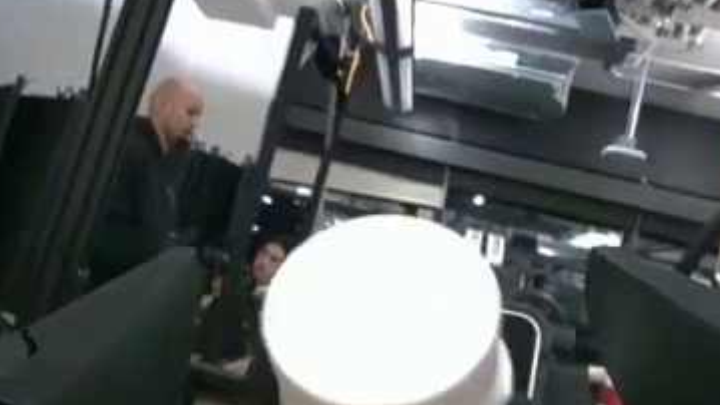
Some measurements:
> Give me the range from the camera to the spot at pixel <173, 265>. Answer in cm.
Depth: 9.7 cm.
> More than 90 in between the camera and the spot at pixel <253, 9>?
yes
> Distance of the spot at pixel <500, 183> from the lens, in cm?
Somewhere near 416.9 cm.
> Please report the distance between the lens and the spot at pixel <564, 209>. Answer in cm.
415.4 cm, roughly.
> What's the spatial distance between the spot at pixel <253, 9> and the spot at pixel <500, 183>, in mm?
Close to 1862 mm.
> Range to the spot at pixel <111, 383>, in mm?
I'd estimate 74 mm.
